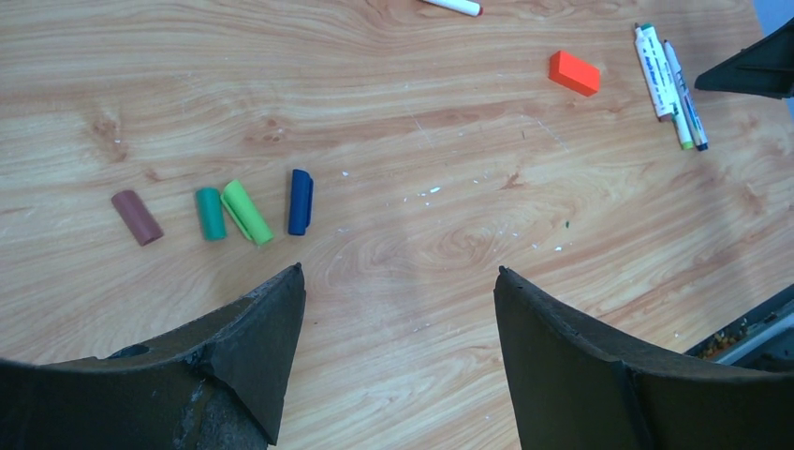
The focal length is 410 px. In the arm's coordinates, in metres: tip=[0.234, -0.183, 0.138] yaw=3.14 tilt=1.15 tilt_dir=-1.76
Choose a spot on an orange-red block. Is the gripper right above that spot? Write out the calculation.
Orange-red block: at (571, 72)
Where the gripper would land: (325, 295)
Error right in the image: about 0.212 m
Error up in the image: about 0.208 m
Image right, in the arm's axes = (cos(yaw), sin(yaw)) = (cos(3.14), sin(3.14)) = (-1.000, 0.002)
Image up, in the arm's axes = (-sin(yaw), cos(yaw)) = (-0.002, -1.000)
Move = error right * image right + error up * image up = 0.212 * (-1.000, 0.002) + 0.208 * (-0.002, -1.000) = (-0.212, -0.208) m
Target = tip + move = (0.234, -0.183) + (-0.212, -0.208) = (0.022, -0.391) m
Distance to move = sqrt((-0.212)^2 + (-0.208)^2) = 0.297 m
Lined up (within 0.02 m)? 0.297 >= 0.02, so no
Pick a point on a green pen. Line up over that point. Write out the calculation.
Green pen: at (235, 199)
Where the gripper would land: (325, 295)
Error right in the image: about -0.061 m
Error up in the image: about 0.054 m
Image right, in the arm's axes = (cos(yaw), sin(yaw)) = (cos(3.14), sin(3.14)) = (-1.000, 0.002)
Image up, in the arm's axes = (-sin(yaw), cos(yaw)) = (-0.002, -1.000)
Move = error right * image right + error up * image up = -0.061 * (-1.000, 0.002) + 0.054 * (-0.002, -1.000) = (0.061, -0.054) m
Target = tip + move = (0.234, -0.183) + (0.061, -0.054) = (0.295, -0.237) m
Distance to move = sqrt(0.061^2 + (-0.054)^2) = 0.081 m
Lined up already (within 0.02 m)? 0.081 >= 0.02, so no
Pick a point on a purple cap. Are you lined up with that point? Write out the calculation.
Purple cap: at (144, 229)
Where the gripper would land: (325, 295)
Error right in the image: about -0.105 m
Error up in the image: about 0.031 m
Image right, in the arm's axes = (cos(yaw), sin(yaw)) = (cos(3.14), sin(3.14)) = (-1.000, 0.002)
Image up, in the arm's axes = (-sin(yaw), cos(yaw)) = (-0.002, -1.000)
Move = error right * image right + error up * image up = -0.105 * (-1.000, 0.002) + 0.031 * (-0.002, -1.000) = (0.105, -0.031) m
Target = tip + move = (0.234, -0.183) + (0.105, -0.031) = (0.339, -0.214) m
Distance to move = sqrt(0.105^2 + (-0.031)^2) = 0.109 m
Lined up (within 0.02 m)? 0.109 >= 0.02, so no
